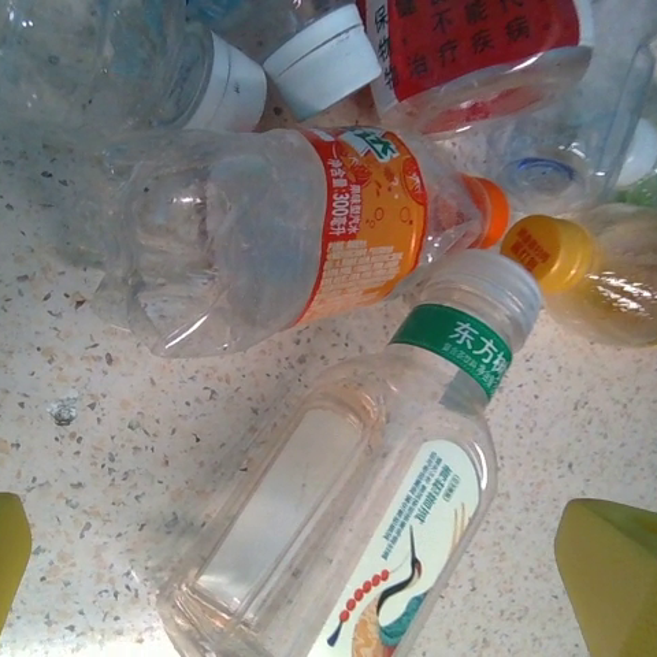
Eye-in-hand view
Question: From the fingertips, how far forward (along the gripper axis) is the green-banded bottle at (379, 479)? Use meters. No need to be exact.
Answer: 0.04m

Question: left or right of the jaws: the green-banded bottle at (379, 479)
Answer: Right

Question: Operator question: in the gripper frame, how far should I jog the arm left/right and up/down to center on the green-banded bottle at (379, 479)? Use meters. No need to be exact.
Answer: 0.02m to the right and 0.03m down

